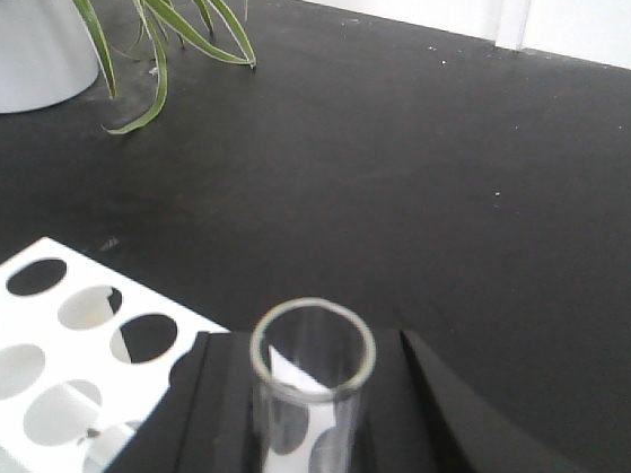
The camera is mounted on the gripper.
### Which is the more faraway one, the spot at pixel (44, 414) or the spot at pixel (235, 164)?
The spot at pixel (235, 164)

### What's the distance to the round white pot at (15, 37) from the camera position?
Around 478 millimetres

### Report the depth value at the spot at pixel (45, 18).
Around 483 millimetres

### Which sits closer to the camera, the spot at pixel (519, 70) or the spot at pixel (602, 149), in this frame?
The spot at pixel (602, 149)

